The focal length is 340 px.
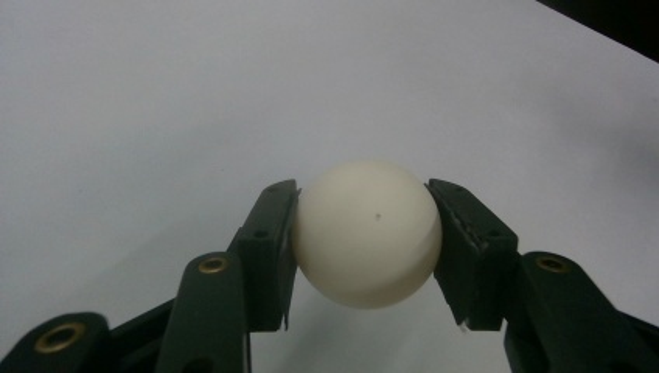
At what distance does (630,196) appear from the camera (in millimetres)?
226

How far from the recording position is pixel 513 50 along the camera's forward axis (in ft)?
1.027

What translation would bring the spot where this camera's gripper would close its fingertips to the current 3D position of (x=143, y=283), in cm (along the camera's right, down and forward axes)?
(-8.4, 3.1, 2.1)

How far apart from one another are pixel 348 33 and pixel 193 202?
192 millimetres

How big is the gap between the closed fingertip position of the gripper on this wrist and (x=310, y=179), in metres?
0.071

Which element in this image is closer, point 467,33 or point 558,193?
point 558,193

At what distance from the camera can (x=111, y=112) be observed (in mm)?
180

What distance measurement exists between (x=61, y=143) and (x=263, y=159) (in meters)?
0.097

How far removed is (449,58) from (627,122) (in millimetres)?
158

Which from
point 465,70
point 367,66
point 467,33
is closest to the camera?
point 367,66

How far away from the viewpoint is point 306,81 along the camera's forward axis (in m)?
0.227

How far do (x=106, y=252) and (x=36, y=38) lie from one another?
155mm

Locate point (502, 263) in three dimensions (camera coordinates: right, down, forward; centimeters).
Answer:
(3.2, 1.4, 6.2)

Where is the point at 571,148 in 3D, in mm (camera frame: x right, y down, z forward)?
(175, -28, 243)

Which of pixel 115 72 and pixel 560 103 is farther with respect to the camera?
pixel 560 103

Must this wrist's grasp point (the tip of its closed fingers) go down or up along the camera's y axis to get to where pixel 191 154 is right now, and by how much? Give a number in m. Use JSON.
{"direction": "up", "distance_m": 0.024}

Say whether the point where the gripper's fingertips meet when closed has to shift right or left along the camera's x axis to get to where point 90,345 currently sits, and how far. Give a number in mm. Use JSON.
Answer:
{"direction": "left", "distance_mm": 47}

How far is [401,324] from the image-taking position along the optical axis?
0.146 metres

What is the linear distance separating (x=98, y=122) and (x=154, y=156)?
0.037m

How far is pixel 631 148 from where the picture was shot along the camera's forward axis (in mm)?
259

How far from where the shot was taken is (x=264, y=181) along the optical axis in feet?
0.572

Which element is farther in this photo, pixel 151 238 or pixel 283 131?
pixel 283 131

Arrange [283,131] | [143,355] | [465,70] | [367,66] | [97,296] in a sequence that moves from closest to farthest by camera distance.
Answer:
1. [143,355]
2. [97,296]
3. [283,131]
4. [367,66]
5. [465,70]

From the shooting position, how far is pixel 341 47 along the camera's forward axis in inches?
10.19

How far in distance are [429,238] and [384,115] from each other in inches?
6.37

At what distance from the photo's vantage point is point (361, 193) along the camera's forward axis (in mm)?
71

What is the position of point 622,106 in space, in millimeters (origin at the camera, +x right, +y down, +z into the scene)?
(257, -71, 293)
